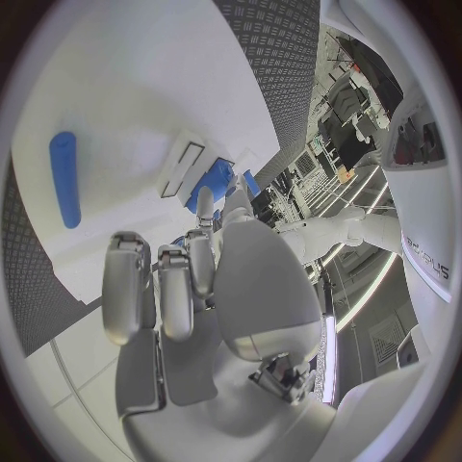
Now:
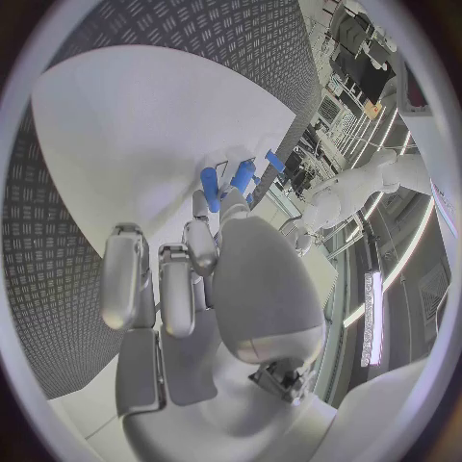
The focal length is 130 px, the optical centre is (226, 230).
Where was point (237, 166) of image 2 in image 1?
[212, 161]
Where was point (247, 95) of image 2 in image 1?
[246, 90]
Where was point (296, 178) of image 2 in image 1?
[263, 216]
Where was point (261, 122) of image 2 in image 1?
[249, 132]
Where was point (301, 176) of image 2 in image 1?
[268, 215]
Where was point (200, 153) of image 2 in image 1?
[177, 120]
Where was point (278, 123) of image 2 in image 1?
[263, 146]
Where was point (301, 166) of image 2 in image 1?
[270, 205]
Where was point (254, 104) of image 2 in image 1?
[249, 105]
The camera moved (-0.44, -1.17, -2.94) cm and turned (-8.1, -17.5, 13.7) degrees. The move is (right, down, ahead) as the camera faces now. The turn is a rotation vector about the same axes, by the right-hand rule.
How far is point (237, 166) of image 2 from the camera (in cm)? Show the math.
In image 1: (212, 161)
Lens distortion: too large to triangulate
Estimated depth ≈ 14.2 cm
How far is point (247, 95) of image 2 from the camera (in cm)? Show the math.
In image 1: (246, 90)
Lens distortion: too large to triangulate
Estimated depth ≈ 9.7 cm
